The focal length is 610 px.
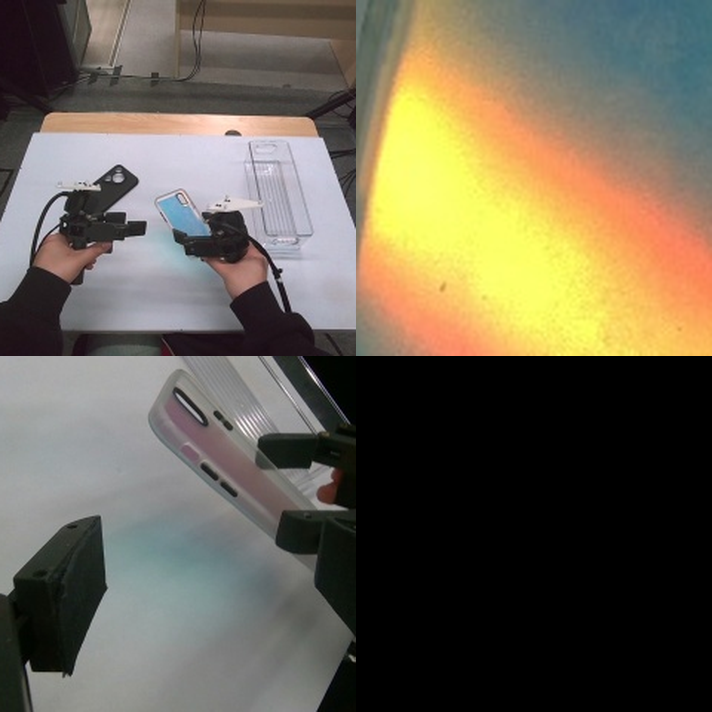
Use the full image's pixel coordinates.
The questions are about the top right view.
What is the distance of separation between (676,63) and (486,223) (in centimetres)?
3.8

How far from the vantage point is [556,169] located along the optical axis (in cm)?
8.6

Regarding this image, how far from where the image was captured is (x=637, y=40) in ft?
0.31

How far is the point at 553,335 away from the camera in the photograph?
0.08 m

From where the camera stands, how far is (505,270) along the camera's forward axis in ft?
0.26

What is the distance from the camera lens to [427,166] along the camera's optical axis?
85 millimetres

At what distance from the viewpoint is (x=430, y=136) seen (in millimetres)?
87

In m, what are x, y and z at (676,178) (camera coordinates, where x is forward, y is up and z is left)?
(0.085, 0.000, -0.020)

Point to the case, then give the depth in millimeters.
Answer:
(567, 239), 82 millimeters

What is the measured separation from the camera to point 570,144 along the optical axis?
0.286ft

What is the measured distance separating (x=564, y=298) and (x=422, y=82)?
0.125ft

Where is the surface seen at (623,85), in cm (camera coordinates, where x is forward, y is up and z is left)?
(9.2, 1.4, -1.3)

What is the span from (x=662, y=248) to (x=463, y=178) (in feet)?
0.09

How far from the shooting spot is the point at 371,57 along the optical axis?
92 millimetres

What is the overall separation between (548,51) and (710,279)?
41 mm
